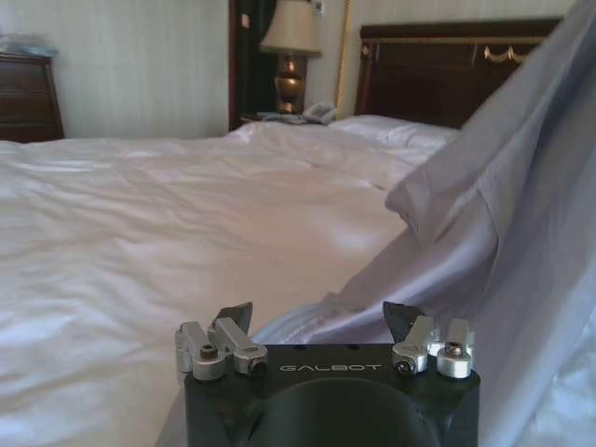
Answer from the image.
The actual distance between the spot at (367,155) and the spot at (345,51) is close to 1.57m.
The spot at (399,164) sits 1.18m from the camera.
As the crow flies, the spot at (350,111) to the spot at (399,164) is 1.52m.
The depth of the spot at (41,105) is 2.43m.
